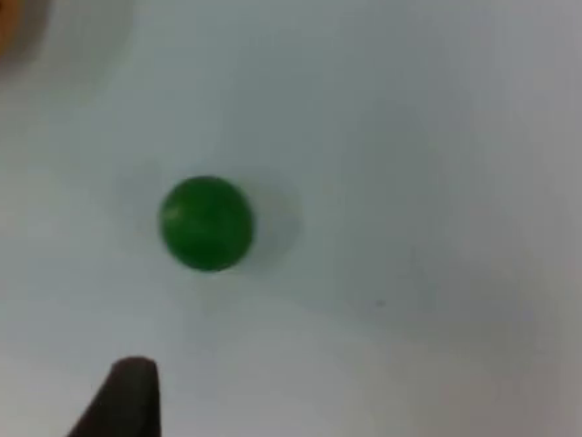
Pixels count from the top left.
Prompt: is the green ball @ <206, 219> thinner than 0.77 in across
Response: no

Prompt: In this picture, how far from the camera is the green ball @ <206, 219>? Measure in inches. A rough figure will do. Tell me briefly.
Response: Approximately 14 in.

